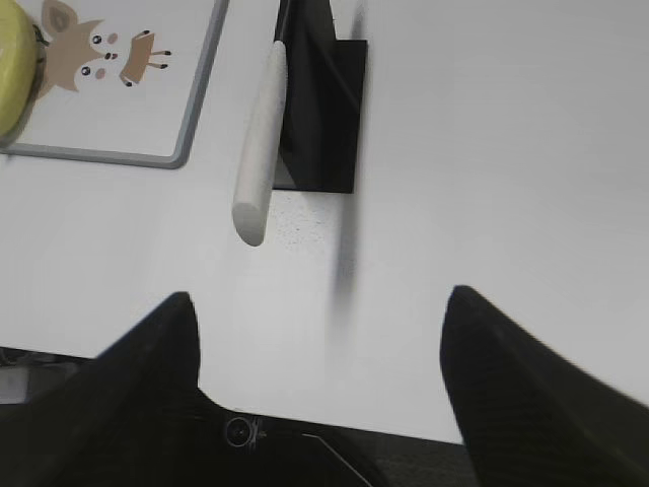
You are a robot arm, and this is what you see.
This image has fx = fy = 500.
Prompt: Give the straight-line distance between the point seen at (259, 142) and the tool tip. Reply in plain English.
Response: The point seen at (259, 142) is located 7.5 inches from the end effector's fingertips.

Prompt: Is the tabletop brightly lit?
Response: Yes, the tabletop looks bright, with soft shadows.

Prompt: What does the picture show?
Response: A white tabletop with a pale rounded rod by a black stand, part of a tray with a cartoon animal on it, a yellow object at the left edge, and two dark gripper fingers in the foreground.

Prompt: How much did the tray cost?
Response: Can't tell from the photo.

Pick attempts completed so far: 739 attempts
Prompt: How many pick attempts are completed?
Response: 739 attempts have been completed.

